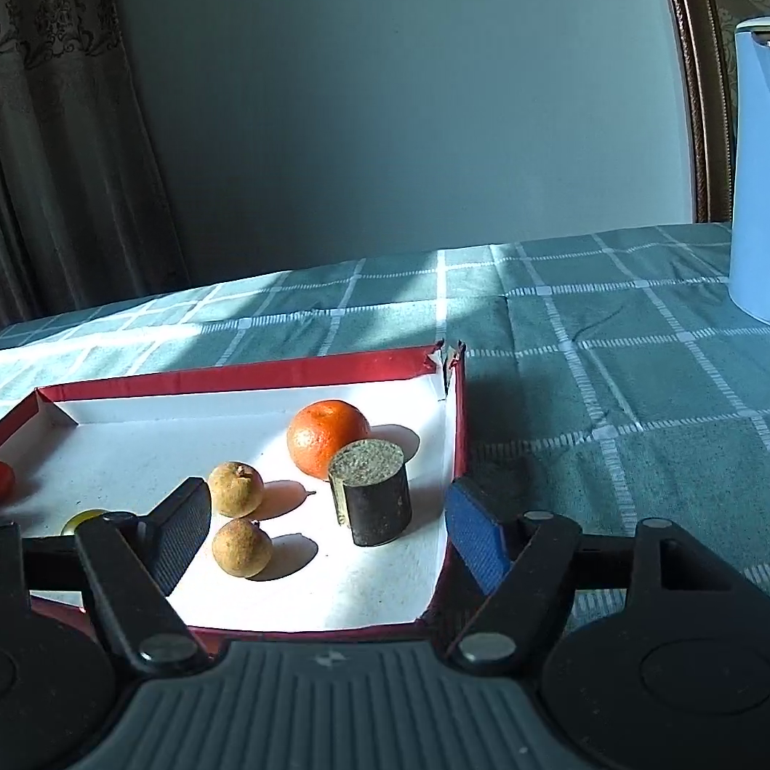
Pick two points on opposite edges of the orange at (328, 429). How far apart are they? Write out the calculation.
Real span ≈ 4.1 cm
Edge pixels: (294, 463), (352, 406)
Span in pixels = √((352 − 294)² + (463 − 406)²) = 81 px
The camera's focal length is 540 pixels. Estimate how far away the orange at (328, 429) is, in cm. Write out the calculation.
Depth = focal length × real span ÷ span in pixels = 540 × 4.1 ÷ 81 = 27.3 cm
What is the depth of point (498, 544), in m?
0.096
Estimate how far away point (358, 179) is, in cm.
113.1
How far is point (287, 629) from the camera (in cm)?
19.9
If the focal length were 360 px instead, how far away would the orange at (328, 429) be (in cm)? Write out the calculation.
Depth = focal length × real span ÷ span in pixels = 360 × 4.1 ÷ 81 = 18.2 cm
